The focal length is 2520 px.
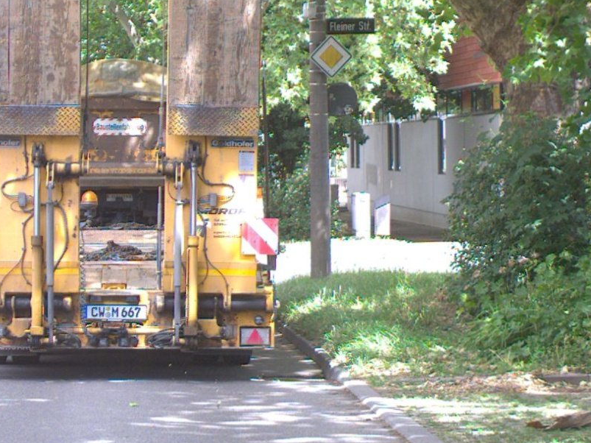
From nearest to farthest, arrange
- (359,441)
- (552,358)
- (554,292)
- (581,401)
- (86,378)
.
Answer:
(359,441) → (581,401) → (552,358) → (86,378) → (554,292)

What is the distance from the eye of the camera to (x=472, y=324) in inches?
918

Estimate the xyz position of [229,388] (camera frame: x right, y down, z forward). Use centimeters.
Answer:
(-52, 131, 1996)

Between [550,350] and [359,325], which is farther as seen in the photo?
[359,325]

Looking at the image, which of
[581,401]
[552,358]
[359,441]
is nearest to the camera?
[359,441]

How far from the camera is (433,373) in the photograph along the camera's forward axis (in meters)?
19.7

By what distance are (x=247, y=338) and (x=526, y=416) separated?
3.20 metres

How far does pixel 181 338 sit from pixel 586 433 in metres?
5.00

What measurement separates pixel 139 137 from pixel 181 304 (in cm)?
1106

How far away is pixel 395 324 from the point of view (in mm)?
21936

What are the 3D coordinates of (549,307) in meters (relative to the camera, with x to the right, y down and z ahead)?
(2.02, 0.69, 20.28)

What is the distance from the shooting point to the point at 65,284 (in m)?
19.2

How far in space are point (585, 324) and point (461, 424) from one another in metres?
3.41

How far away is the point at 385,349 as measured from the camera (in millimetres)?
20547

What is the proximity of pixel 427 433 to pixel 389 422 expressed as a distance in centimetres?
110

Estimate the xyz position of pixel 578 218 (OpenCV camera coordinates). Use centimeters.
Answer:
(249, -3, 2245)

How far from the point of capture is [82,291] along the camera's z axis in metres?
19.3

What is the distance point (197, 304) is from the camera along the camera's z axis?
19.4 m

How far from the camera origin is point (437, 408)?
58.3ft

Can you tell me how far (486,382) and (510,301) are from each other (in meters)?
4.05

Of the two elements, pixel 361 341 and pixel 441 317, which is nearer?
pixel 361 341

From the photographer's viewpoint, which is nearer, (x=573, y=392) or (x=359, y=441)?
(x=359, y=441)

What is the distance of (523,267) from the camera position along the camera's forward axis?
75.1 feet
